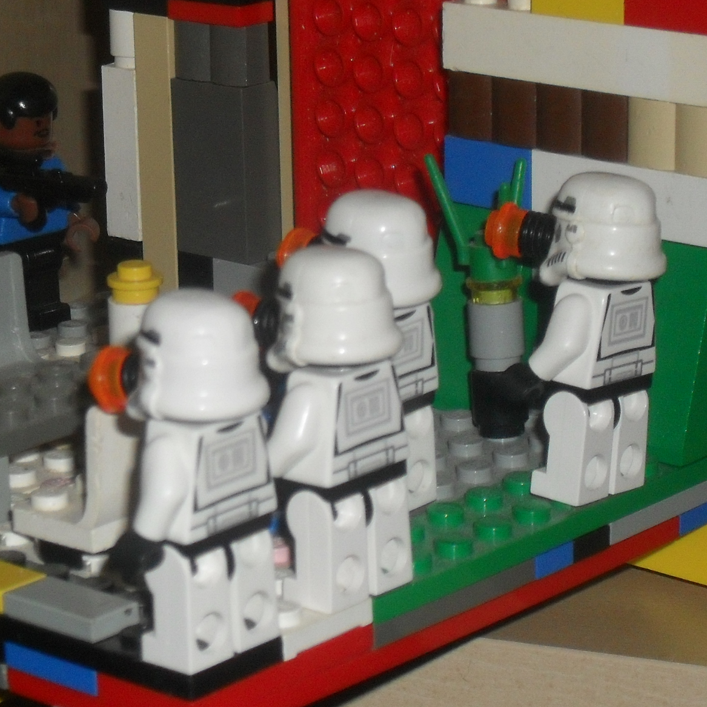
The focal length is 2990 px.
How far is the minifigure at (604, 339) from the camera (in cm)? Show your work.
Endpoints: (609, 172), (575, 505)
Physical size ≈ 4.5 cm
Size in the image = √((609 − 575)² + (505 − 172)²) = 335 px
Distance from the camera = focal length × physical size / size in the image = 2990 × 4.5 / 335 = 40.2 cm
